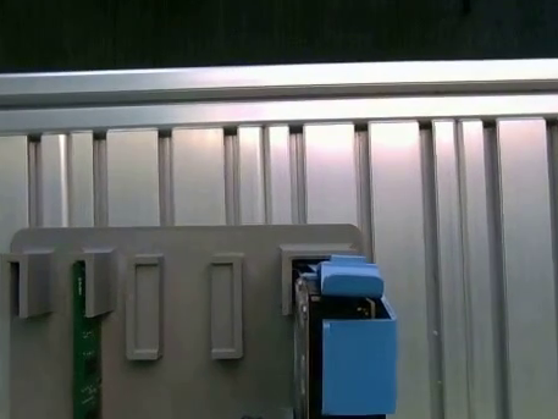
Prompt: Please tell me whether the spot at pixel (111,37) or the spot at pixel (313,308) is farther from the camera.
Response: The spot at pixel (111,37) is farther.

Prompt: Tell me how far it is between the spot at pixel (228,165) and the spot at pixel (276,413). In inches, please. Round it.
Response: roughly 6 inches

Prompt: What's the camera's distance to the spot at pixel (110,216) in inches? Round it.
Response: Its depth is about 12 inches.

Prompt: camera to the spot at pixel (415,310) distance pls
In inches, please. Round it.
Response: Maybe 11 inches.

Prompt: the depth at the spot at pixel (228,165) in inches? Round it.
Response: The camera is 12 inches from the spot at pixel (228,165).

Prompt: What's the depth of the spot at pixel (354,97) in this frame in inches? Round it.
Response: About 12 inches from the camera.

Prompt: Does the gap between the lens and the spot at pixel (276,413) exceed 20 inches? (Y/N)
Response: N.

